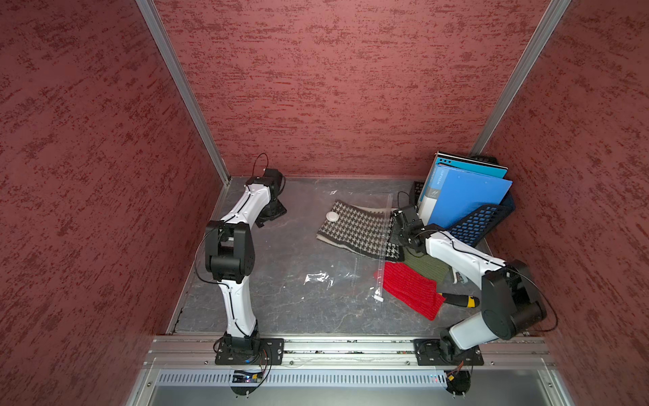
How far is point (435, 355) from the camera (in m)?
0.748
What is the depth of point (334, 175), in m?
1.264
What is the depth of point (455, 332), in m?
0.640
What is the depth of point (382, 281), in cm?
86.2
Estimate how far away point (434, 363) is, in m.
0.736
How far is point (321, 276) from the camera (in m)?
0.893
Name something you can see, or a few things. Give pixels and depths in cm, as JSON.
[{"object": "aluminium front rail", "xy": [301, 353], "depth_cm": 76.3}, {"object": "teal notebook", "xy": [454, 160], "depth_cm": 87.9}]
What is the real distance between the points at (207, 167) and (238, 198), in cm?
18.8
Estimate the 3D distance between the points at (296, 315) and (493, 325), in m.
0.574
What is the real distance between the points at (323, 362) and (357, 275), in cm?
29.1
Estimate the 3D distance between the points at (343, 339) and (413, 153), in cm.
82.7
